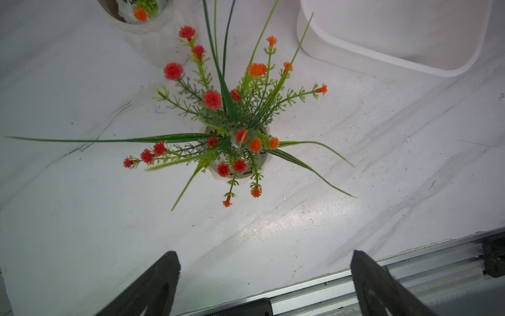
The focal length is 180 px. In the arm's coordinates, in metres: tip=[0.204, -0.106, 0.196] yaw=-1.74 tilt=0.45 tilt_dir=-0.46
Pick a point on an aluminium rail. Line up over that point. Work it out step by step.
Aluminium rail: at (410, 267)
Spot straight below the gripper: (243, 188)
Gap right in the picture ≈ 0.299 m
Gap up in the picture ≈ -0.144 m
Picture right, in the arm's axes = (cos(yaw), sin(yaw)) = (cos(-1.74), sin(-1.74)) = (-0.168, -0.986)
Picture up, in the arm's axes = (-sin(yaw), cos(yaw)) = (0.986, -0.168)
Move = gap right × picture right + gap up × picture up = 0.299 × (-0.168, -0.986) + (-0.144) × (0.986, -0.168) = (-0.192, -0.271) m
New position = tip + move = (0.204, -0.106) + (-0.192, -0.271) = (0.012, -0.377) m
Length of the move = √((-0.192)² + (-0.271)²) = 0.332 m
Lined up already (within 0.02 m)? 0.332 ≥ 0.02, so no
